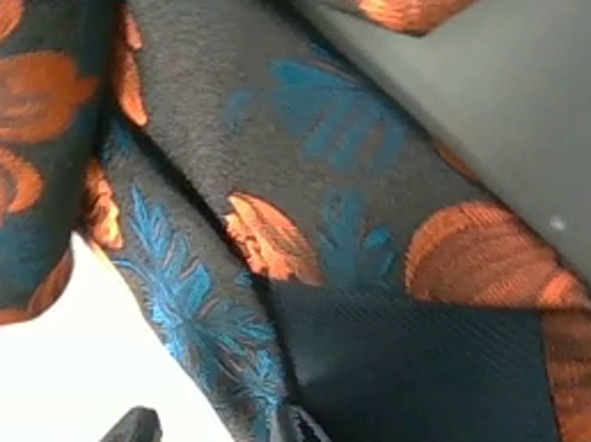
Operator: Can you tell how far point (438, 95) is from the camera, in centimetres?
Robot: 10.0cm
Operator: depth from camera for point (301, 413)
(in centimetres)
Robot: 13.2cm
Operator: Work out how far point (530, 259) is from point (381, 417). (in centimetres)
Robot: 3.4cm
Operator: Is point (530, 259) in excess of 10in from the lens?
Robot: no
